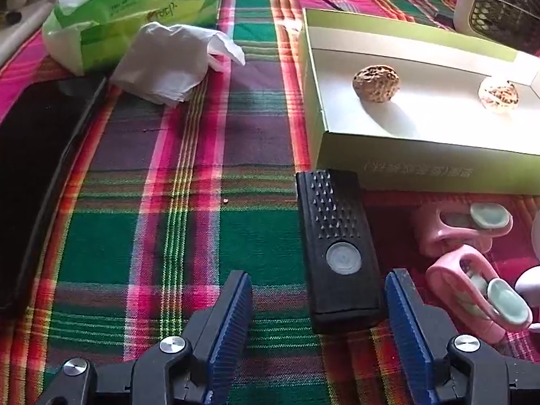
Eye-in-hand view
Query: Rotate the picture 270 degrees clockwise. Does the crumpled tissue end up above or below the green box lid?
Result: below
Query: In a frame centered on the green box lid with image x pointing right, is the x coordinate of the tissue pack negative or positive?
Result: negative
Query: Which side of the black remote needs a block so the crumpled tissue can't slide sideways into it, right or left, from the camera's view?
Result: left
Query: Which side of the black remote, right or left from the camera's view, is nearer to the tissue pack for a hand to reach in?
Result: left
Query: Which of the black remote or the tissue pack sits with a smaller gap to the image's upper border?
Result: the tissue pack
